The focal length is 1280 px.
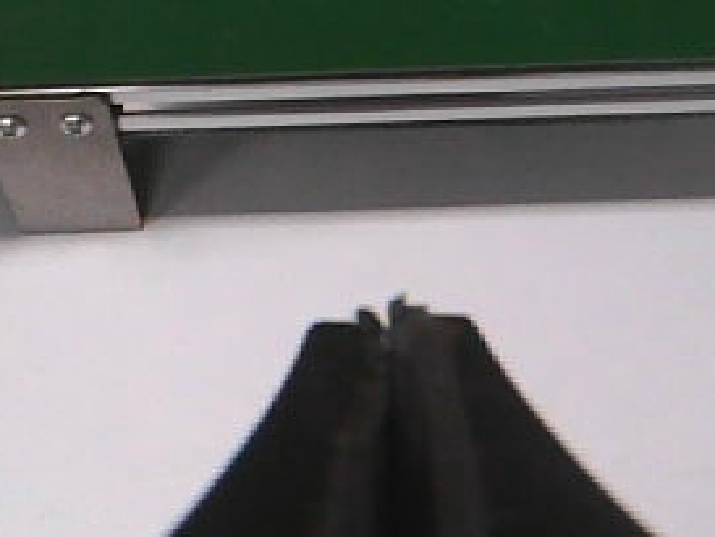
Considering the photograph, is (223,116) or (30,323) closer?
(223,116)

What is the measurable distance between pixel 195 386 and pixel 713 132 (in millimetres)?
169

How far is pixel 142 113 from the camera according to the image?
313 mm

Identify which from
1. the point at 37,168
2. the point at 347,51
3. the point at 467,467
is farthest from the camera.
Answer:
the point at 37,168

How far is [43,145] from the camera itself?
320 millimetres

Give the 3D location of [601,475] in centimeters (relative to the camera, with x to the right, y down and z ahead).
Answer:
(6.2, 5.2, 33.8)

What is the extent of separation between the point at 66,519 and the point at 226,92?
115 millimetres

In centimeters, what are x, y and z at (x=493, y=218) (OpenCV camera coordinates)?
(3.9, -1.4, 36.9)

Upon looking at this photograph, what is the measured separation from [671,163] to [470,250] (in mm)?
67

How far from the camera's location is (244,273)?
0.36 m

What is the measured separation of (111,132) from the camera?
12.45 inches

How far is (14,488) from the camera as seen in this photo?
1.104 ft

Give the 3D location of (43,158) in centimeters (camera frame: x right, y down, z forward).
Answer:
(-7.9, -2.8, 32.6)

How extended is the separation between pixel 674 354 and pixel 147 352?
0.465ft

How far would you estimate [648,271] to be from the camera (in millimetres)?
362

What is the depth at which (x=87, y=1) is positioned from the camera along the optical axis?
314 millimetres

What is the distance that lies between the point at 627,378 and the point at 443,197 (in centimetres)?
7.2

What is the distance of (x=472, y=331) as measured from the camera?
120mm

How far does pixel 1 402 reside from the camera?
0.34 m

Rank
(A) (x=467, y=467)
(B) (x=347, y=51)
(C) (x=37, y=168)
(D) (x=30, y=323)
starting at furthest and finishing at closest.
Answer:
(D) (x=30, y=323), (C) (x=37, y=168), (B) (x=347, y=51), (A) (x=467, y=467)

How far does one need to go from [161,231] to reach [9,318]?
0.153 ft

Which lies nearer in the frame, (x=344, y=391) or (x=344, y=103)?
(x=344, y=391)

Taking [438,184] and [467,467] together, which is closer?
[467,467]
